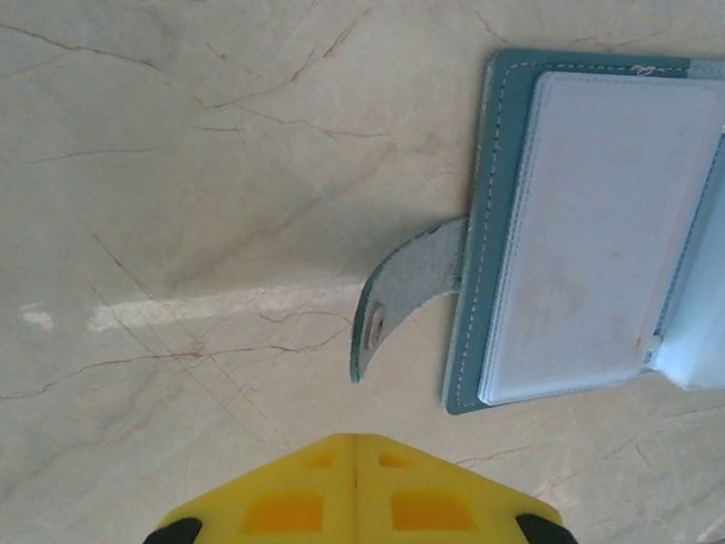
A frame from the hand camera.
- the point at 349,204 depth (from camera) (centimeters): 12.2
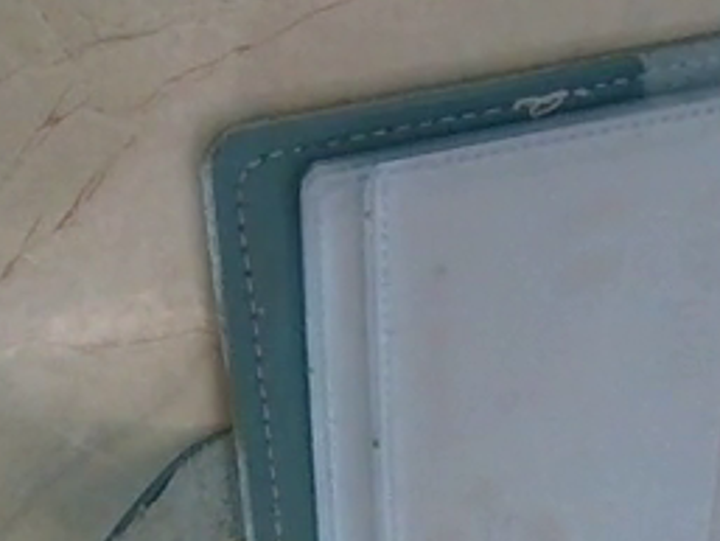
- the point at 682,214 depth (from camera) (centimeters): 14.4
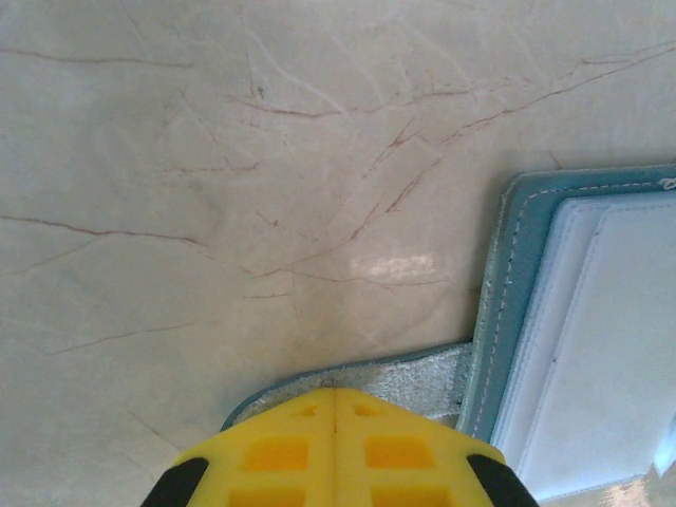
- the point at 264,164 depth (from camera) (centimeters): 6.7
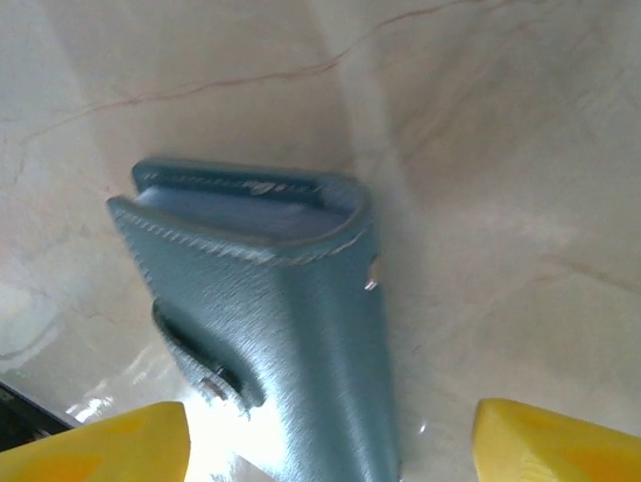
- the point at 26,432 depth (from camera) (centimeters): 38.5
